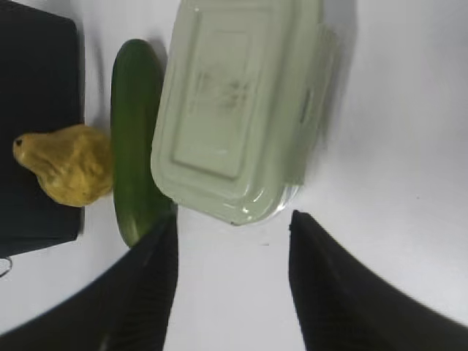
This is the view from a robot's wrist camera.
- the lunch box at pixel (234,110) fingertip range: 10 centimetres
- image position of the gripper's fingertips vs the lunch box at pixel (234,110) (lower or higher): lower
